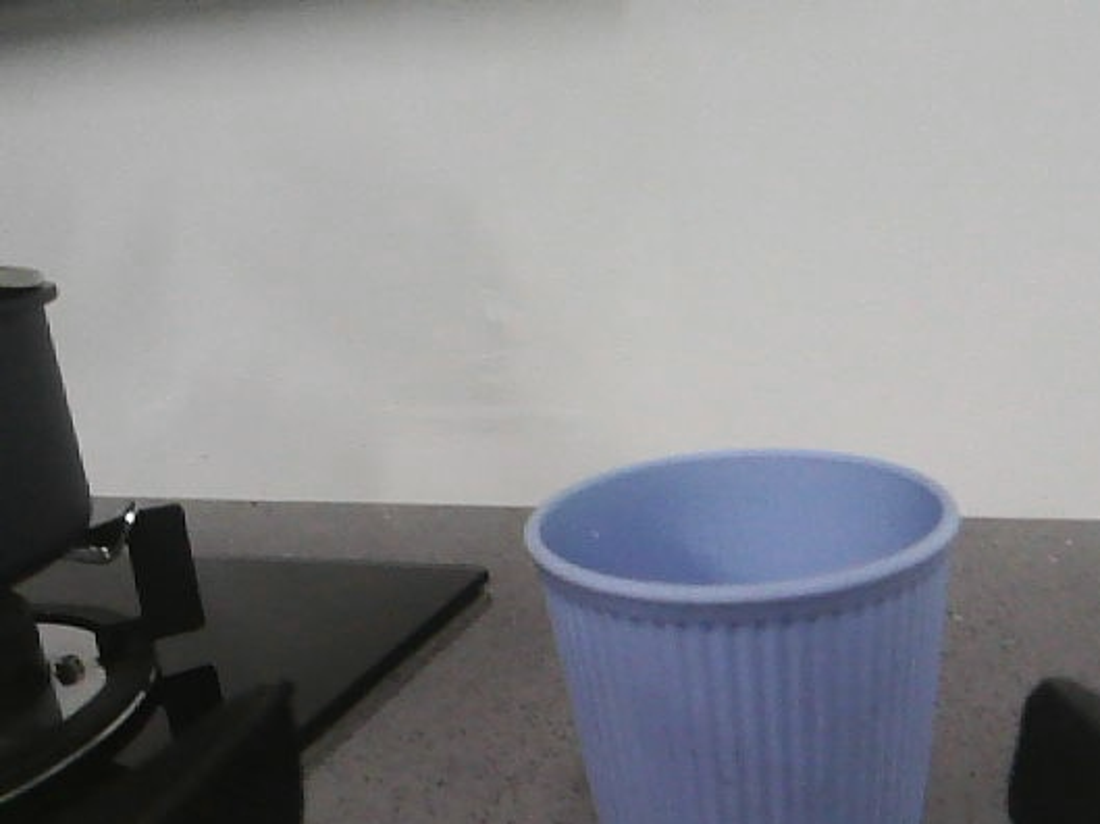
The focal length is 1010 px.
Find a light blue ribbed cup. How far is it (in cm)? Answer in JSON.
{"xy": [745, 687], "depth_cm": 16.7}
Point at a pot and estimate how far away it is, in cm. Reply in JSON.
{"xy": [32, 427], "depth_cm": 32.4}
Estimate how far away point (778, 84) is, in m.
0.473
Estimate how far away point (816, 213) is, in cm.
48.2
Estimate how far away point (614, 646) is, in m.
0.173
